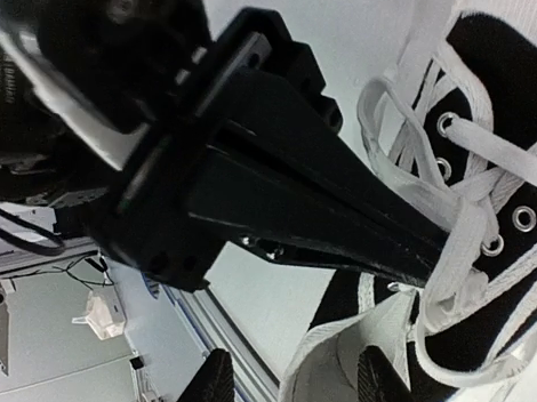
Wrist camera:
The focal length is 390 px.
**Question:** In the eye-in-hand camera, how far vertically is the shoe at x=527, y=149 from the gripper's approach line? Measure in m.
**Answer:** Up: 0.044 metres

**Question:** How far must the arm move sideways so the gripper is aligned with the shoe at x=527, y=149? Measure in m.
**Answer:** Right: 0.069 metres

**Question:** how much further does the gripper need to advance to be level with the shoe at x=527, y=149
Measure in m.
**Answer:** 0.037 metres

